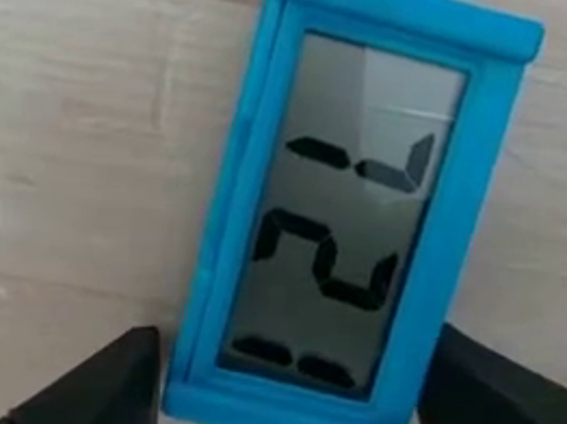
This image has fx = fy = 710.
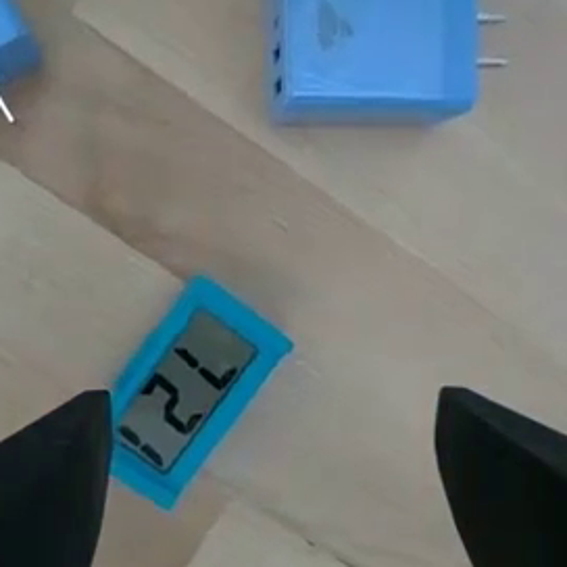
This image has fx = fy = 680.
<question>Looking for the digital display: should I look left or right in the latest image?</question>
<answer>left</answer>
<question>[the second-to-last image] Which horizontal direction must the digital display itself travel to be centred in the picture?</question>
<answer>left</answer>
